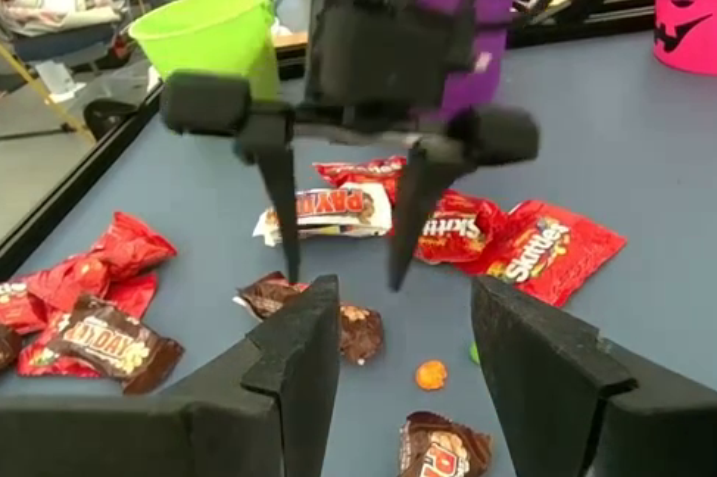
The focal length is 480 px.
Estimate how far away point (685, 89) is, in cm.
41.2
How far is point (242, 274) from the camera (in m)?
0.339
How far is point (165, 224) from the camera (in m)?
0.406
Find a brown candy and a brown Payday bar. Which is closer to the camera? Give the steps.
Brown candy: at (105, 337), depth: about 29.1 cm
Brown Payday bar: at (445, 454), depth: about 19.9 cm
Depths: 19.9 < 29.1
Closer to the camera: brown Payday bar
